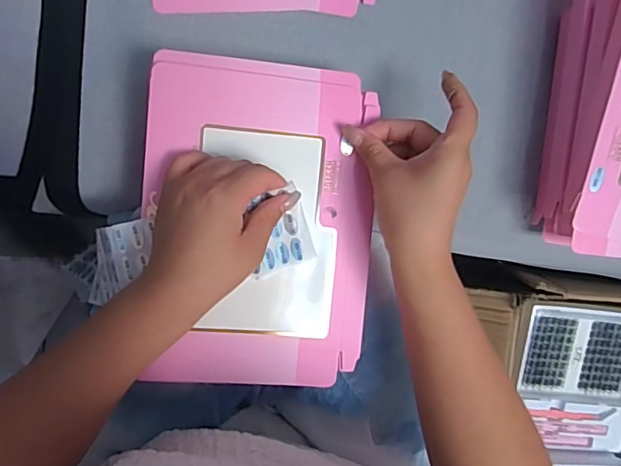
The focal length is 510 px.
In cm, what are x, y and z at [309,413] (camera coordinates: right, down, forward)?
(-0.1, 17.0, 48.4)

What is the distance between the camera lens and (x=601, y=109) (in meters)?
0.403

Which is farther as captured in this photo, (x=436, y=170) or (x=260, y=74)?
(x=260, y=74)

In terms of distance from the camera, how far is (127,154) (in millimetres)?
419

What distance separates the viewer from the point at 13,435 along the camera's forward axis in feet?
1.068

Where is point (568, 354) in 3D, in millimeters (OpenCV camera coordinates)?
(308, 145, 626)

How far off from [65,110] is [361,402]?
13.95 inches

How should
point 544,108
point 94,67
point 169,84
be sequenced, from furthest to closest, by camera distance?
1. point 544,108
2. point 94,67
3. point 169,84

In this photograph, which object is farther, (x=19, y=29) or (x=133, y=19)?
(x=133, y=19)

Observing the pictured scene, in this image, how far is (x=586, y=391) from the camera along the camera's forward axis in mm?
633

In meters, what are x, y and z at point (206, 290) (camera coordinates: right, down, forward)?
(-0.068, 0.037, 0.333)

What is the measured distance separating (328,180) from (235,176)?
90mm

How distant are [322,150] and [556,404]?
45.3cm

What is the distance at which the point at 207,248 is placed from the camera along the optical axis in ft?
1.059

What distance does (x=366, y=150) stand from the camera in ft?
1.252

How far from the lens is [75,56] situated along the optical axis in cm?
40.8

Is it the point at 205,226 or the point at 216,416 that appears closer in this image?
the point at 205,226

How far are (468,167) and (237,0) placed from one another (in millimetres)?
240

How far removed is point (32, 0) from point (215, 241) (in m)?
0.223

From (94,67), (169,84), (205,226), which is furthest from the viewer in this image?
(94,67)

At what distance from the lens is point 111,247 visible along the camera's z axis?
1.227 ft

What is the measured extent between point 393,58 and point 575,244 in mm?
218

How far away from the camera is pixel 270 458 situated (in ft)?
1.095
